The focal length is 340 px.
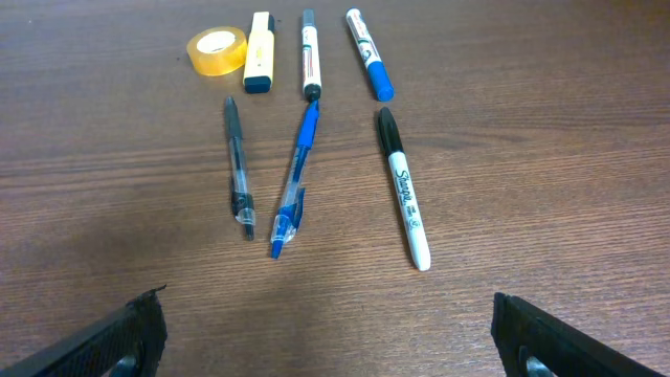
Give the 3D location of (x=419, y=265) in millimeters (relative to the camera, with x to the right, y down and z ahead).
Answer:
(52, 47, 203)

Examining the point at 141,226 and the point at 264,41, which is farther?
the point at 264,41

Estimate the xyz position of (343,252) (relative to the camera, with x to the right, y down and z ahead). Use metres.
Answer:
(0.008, 0.041, 0.215)

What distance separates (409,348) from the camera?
0.596 feet

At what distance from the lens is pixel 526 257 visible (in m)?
0.209

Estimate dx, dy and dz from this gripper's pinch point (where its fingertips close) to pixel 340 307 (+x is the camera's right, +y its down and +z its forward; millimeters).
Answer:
(5, 34, 101)

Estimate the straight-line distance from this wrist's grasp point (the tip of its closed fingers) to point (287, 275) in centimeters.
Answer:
11.7

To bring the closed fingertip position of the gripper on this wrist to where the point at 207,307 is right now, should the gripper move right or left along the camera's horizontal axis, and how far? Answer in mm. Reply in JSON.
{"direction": "left", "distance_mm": 72}

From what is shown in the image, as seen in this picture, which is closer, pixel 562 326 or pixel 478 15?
pixel 562 326

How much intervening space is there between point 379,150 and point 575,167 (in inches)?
5.63

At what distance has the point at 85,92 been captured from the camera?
317 mm

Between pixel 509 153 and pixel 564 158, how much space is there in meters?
0.040

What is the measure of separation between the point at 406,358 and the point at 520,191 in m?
0.140

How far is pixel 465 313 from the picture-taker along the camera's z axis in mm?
191

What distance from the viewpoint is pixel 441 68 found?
12.56 inches

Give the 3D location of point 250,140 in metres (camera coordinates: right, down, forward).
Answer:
(-0.065, -0.037, 0.274)

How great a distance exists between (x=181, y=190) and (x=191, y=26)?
0.230 meters

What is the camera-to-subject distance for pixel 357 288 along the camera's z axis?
0.660 ft

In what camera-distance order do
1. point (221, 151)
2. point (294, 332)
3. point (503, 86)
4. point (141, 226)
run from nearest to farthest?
point (294, 332)
point (141, 226)
point (221, 151)
point (503, 86)

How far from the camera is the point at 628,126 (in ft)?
0.879

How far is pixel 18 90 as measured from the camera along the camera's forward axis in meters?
0.323

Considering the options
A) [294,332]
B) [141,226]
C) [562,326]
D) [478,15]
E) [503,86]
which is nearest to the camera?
[562,326]

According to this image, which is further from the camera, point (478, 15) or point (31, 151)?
point (478, 15)

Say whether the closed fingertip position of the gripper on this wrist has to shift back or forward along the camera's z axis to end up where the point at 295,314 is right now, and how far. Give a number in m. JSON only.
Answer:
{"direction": "forward", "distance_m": 0.099}

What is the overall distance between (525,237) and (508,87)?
150 mm

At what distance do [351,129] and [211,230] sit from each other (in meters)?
0.132

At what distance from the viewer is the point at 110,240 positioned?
0.741 ft
